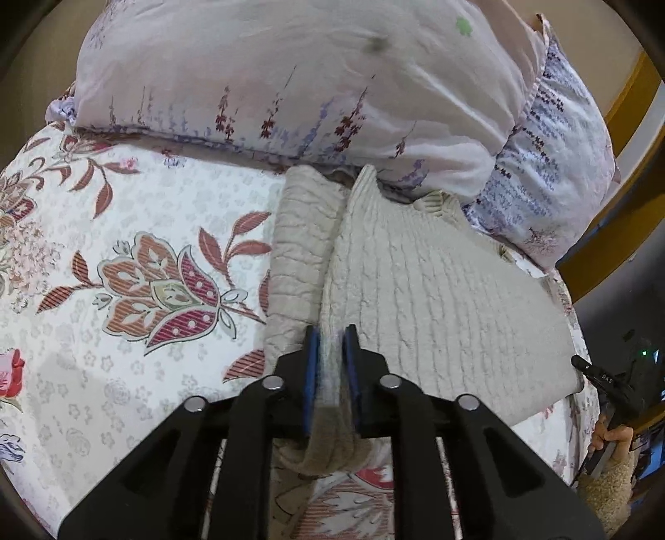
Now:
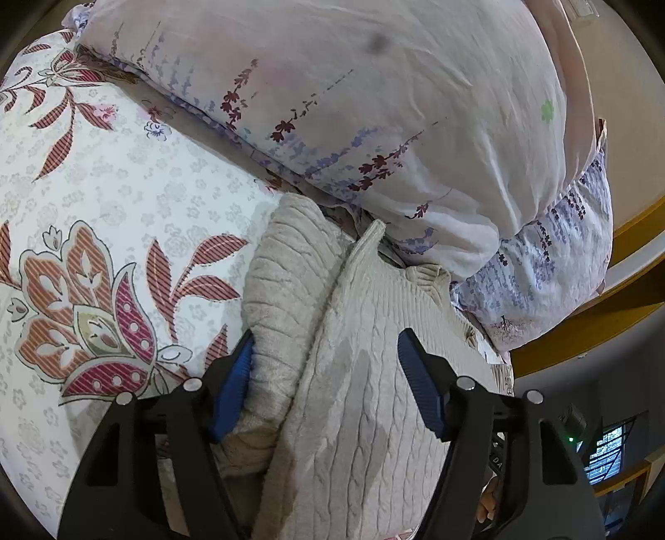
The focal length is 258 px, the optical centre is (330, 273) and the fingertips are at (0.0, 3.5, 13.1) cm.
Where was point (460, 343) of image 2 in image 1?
[494, 261]
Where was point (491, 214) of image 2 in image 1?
[466, 131]
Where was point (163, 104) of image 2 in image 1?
[170, 144]
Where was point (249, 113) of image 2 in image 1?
[239, 124]
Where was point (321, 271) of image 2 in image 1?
[330, 213]
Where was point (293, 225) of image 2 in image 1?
[299, 186]
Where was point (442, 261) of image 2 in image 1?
[441, 186]
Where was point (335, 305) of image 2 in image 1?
[340, 232]
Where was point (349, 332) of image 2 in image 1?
[362, 249]
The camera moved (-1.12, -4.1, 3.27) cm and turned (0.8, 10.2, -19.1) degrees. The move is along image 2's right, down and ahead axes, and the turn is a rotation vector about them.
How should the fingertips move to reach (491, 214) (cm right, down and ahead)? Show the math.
Same point in image 1: (466, 131)
Lens distortion: too large to triangulate
Depth by eye ≈ 20.6 cm
Right of the camera ≈ 15.4 cm
Down from the camera ≈ -5.5 cm
From the fingertips = (right, down, depth) - fingertips = (15.4, -5.5, 20.6) - (0.0, 3.5, 13.1) = (15.4, -9.0, 7.5) cm
Would closing now pinch that exact spot? no
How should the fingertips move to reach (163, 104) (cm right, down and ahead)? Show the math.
Same point in image 1: (170, 144)
Lens distortion: too large to triangulate
Depth by eye ≈ 12.2 cm
Right of the camera ≈ -11.8 cm
Down from the camera ≈ -11.9 cm
From the fingertips = (right, down, depth) - fingertips = (-11.8, -11.9, 12.2) - (0.0, 3.5, 13.1) = (-11.8, -15.4, -0.9) cm
Would closing now pinch that exact spot? no
